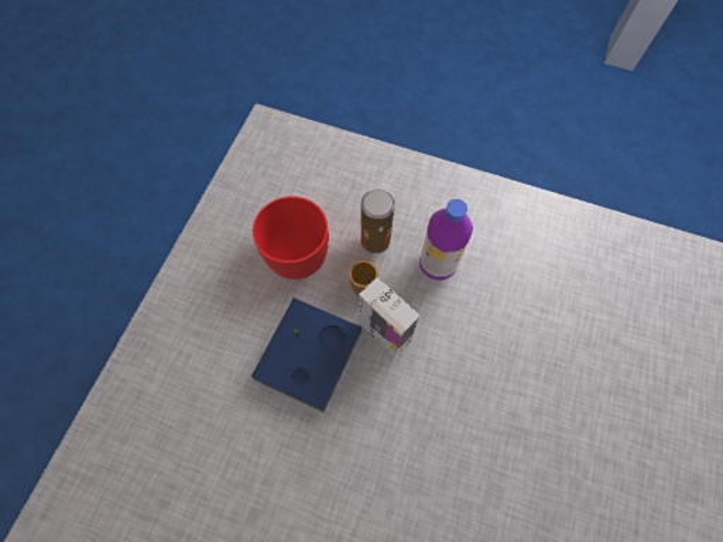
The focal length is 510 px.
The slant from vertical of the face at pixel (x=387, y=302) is 90 degrees.
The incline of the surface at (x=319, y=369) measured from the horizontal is 0 degrees.
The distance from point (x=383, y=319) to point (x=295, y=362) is 6.6in.
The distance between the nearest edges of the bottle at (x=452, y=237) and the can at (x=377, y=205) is 2.2in.
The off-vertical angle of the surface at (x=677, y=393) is 90 degrees.
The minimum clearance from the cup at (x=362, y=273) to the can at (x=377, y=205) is 1.3in.
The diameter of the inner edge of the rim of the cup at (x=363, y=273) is 1.6in.
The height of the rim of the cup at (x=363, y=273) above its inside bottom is 1.6in.
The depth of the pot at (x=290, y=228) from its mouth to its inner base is 3.3in.
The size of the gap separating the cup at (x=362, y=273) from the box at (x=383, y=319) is 0.9in.
